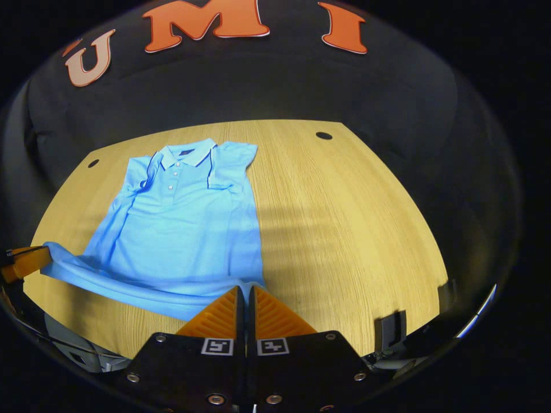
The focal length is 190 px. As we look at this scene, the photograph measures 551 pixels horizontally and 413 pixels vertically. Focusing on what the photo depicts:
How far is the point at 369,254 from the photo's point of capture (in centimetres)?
27.0

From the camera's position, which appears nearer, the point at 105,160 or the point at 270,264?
the point at 270,264

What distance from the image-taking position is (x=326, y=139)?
0.518 m

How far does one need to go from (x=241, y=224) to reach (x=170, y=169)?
249 millimetres

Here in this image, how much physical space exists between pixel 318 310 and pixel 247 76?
2.092 feet

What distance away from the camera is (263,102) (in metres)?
0.512

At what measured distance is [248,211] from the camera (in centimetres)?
30.5

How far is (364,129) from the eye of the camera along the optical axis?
613 mm

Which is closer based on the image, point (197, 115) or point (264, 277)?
point (264, 277)

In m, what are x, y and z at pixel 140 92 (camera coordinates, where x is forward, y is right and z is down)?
(0.355, -0.398, -0.427)

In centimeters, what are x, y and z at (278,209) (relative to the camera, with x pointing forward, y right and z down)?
(32.0, 0.5, 0.6)

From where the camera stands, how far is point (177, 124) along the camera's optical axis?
20.50 inches

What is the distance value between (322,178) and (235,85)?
0.406 meters

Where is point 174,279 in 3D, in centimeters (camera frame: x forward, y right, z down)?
(21.1, -13.8, 11.7)

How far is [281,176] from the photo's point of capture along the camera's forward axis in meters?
0.381

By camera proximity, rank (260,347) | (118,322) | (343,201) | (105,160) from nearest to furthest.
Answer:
(260,347), (118,322), (343,201), (105,160)

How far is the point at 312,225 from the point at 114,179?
504 mm

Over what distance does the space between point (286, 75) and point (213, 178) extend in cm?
42.7

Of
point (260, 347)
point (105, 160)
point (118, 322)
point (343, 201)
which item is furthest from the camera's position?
point (105, 160)

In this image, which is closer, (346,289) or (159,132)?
(346,289)

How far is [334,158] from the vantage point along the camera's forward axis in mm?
449

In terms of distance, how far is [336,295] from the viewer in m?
0.223

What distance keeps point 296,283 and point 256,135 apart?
1.499 feet
